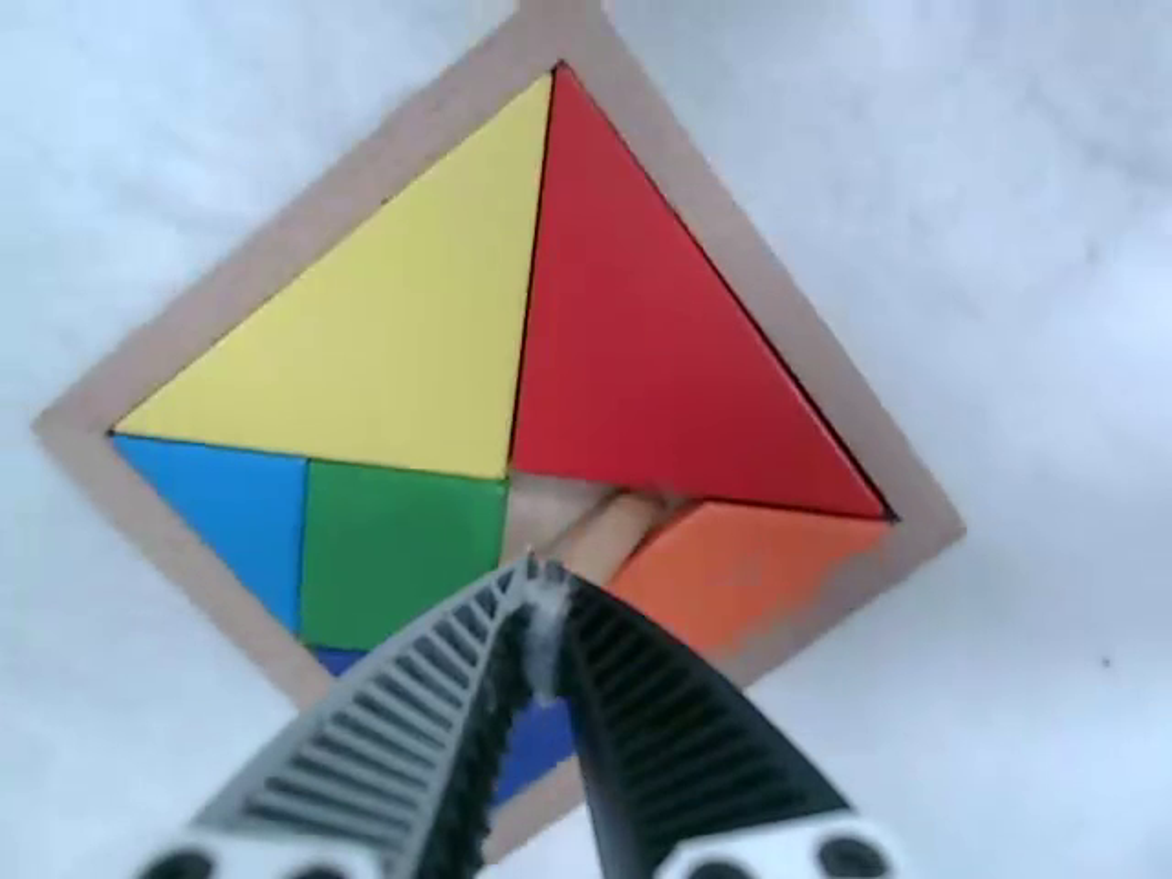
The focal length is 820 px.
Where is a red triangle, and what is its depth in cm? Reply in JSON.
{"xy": [641, 348], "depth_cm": 14.6}
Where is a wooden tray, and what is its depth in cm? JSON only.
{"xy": [303, 227], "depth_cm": 14.5}
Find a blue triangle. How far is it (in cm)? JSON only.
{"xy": [227, 515], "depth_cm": 15.1}
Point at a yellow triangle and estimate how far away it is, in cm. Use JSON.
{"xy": [367, 330], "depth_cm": 14.5}
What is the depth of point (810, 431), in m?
0.15
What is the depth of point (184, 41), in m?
0.14
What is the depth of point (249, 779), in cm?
8.3
